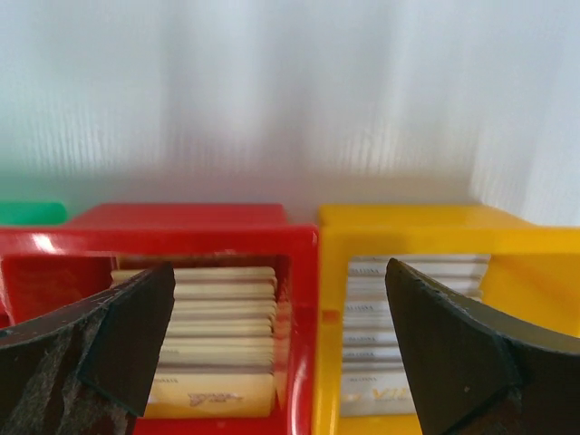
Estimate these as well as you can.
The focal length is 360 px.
Input: Would you say the spot at (350, 196) or the spot at (398, 245) is farther from the camera?
Output: the spot at (350, 196)
Input: Tell me which of the spot at (418, 343) and the spot at (178, 272) sits nearer to the lens.
Output: the spot at (418, 343)
Input: I'd like the distance from the camera to the spot at (394, 136). Answer in centimetres.
Output: ~19.6 cm
